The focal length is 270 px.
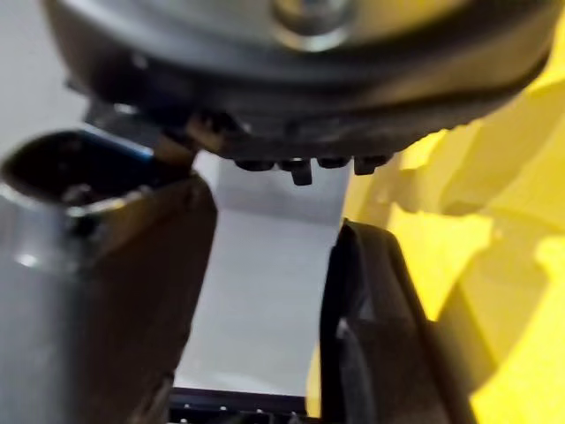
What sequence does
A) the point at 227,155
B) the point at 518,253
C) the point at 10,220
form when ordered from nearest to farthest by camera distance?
the point at 10,220, the point at 227,155, the point at 518,253

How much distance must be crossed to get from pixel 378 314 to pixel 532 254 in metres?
0.057

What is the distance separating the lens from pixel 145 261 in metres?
0.057

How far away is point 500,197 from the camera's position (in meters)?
0.110

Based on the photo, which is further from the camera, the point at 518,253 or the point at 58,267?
the point at 518,253

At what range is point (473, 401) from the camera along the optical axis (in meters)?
0.099

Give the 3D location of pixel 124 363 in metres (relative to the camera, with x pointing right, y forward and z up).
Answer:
(-0.038, 0.060, -0.033)

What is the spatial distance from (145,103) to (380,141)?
0.056 m

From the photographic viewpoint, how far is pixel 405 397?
84 mm

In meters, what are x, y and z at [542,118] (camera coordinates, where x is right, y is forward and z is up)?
(0.095, 0.098, 0.038)

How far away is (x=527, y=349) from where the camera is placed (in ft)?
0.282

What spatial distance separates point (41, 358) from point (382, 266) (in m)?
0.121

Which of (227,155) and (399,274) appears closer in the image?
(227,155)

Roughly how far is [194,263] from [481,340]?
0.111 meters

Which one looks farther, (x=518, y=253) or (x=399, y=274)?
(x=399, y=274)

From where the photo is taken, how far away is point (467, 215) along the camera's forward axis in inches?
5.01

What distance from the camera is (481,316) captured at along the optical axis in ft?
0.350

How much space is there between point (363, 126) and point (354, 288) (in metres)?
0.094

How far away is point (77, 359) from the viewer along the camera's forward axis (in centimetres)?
5.0

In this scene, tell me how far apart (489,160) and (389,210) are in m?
0.088

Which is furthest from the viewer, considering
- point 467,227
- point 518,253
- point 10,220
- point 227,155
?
point 467,227

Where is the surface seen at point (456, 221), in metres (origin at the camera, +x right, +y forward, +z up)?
(0.083, 0.133, -0.001)

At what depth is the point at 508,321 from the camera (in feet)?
0.311
